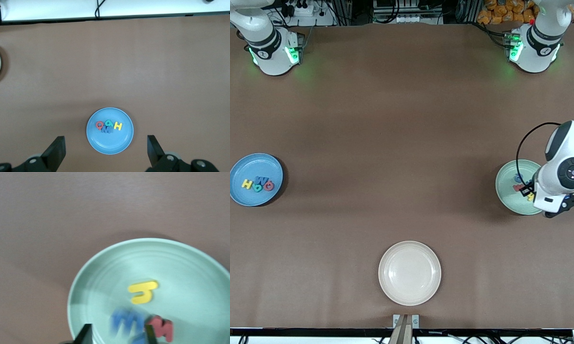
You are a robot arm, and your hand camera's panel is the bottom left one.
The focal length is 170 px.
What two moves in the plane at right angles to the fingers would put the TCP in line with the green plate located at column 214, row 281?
9.7 cm right, 5.4 cm up.
